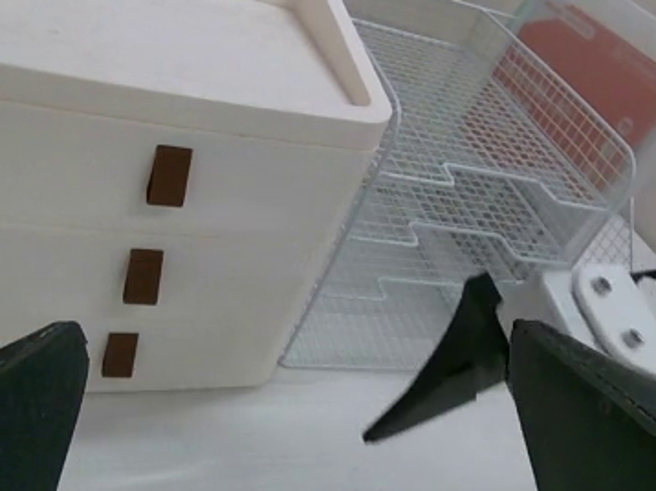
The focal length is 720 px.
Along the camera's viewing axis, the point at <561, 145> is 72.7 centimetres out.
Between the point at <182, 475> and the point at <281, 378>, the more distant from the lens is the point at <281, 378>.
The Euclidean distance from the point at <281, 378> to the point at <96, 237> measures 23.3 centimetres.
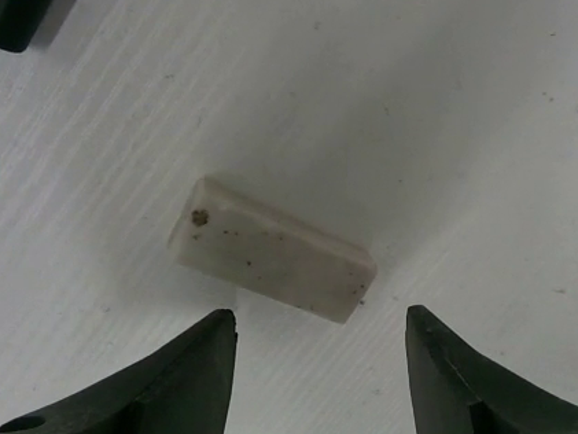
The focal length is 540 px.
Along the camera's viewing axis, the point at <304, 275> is 14.8 centimetres out.
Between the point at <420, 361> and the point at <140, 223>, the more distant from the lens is the point at <140, 223>.
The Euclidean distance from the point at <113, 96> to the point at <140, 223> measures 3.2 centimetres.
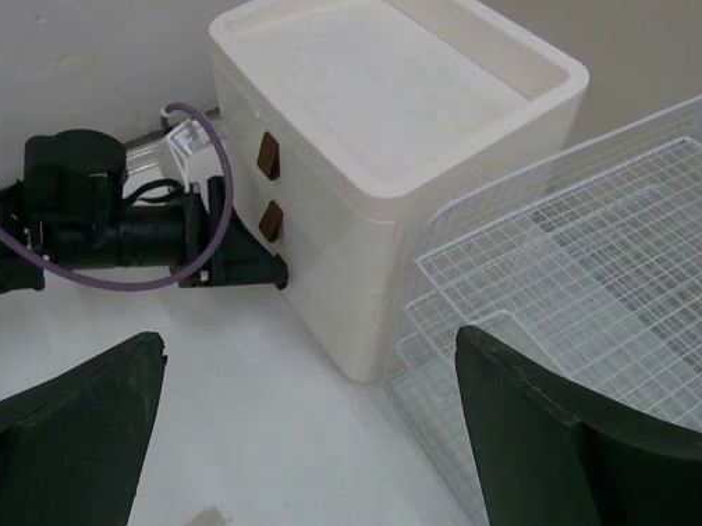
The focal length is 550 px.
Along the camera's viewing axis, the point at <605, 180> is 51.6 centimetres out.
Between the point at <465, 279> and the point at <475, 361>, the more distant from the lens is the point at <465, 279>.
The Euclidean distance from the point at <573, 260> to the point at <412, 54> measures 30.6 centimetres.
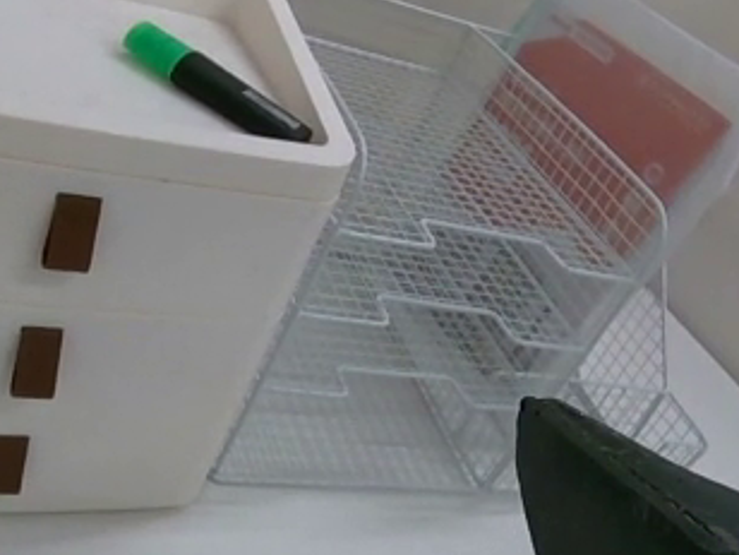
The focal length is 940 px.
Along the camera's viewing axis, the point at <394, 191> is 85.8 centimetres out.
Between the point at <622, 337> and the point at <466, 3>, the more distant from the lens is the point at <622, 337>.
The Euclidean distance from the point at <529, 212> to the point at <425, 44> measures 17.7 centimetres.
